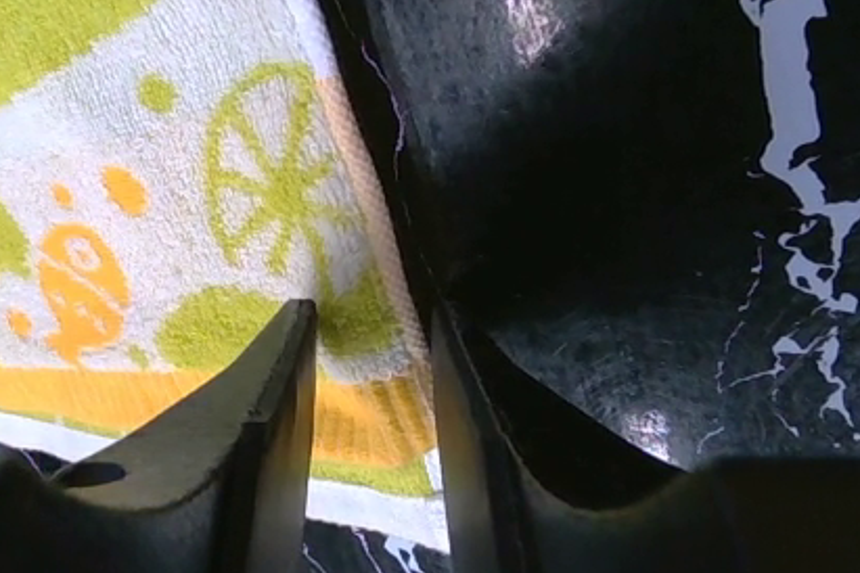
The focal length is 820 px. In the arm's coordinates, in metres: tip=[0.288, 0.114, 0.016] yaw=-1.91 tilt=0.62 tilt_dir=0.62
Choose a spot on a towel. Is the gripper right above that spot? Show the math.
Towel: at (24, 80)
Spot straight below the gripper: (378, 315)
Offset right in the picture ≈ -0.082 m
Offset up in the picture ≈ 0.032 m
Picture right, in the arm's axes = (cos(yaw), sin(yaw)) = (cos(-1.91), sin(-1.91)) = (-0.333, -0.943)
Picture up, in the arm's axes = (-sin(yaw), cos(yaw)) = (0.943, -0.333)
Move = offset right × picture right + offset up × picture up = -0.082 × (-0.333, -0.943) + 0.032 × (0.943, -0.333) = (0.057, 0.067) m
Target = tip + move = (0.288, 0.114) + (0.057, 0.067) = (0.345, 0.181) m
Distance to move = √(0.057² + 0.067²) = 0.088 m
Lined up (within 0.02 m)? 0.088 ≥ 0.02, so no
